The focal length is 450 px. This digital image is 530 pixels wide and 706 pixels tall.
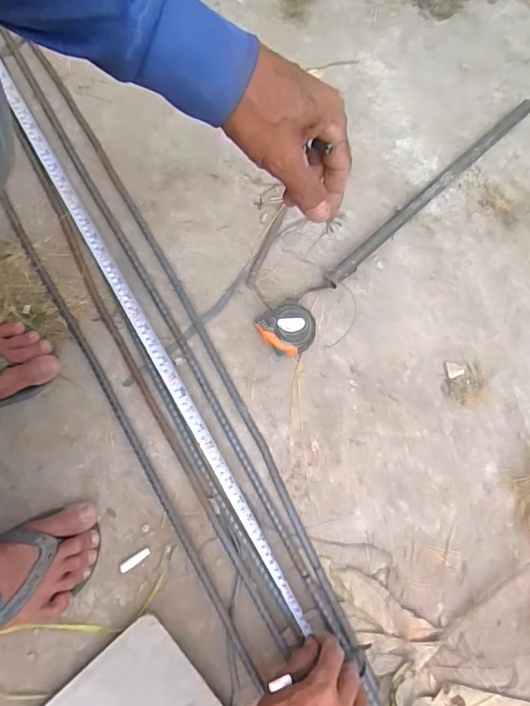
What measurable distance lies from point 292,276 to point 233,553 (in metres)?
0.36

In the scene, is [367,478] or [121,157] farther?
[121,157]

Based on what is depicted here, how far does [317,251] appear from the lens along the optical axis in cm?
62.8

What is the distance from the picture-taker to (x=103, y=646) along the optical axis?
51.1cm

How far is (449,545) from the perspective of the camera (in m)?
0.54

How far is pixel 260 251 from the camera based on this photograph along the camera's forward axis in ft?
2.02

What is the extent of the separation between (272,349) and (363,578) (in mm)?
302

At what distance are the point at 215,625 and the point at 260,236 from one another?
499mm

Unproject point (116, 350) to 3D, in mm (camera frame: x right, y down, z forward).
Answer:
(-194, -4, 586)

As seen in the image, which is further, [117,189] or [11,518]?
[117,189]

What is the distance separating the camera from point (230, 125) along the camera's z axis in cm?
27.6

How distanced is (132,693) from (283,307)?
1.539 ft

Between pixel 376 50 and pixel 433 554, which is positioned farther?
pixel 376 50

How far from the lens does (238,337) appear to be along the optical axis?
60.4cm

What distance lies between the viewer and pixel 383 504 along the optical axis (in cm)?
56.0

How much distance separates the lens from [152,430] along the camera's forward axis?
573 millimetres

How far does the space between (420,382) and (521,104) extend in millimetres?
431

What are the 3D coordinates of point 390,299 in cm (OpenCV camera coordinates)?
(17.4, -7.5, 61.3)

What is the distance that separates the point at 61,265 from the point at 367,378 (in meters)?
0.43

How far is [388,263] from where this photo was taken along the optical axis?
0.62 meters

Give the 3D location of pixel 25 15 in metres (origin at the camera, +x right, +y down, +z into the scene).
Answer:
(-0.128, -0.181, 0.237)
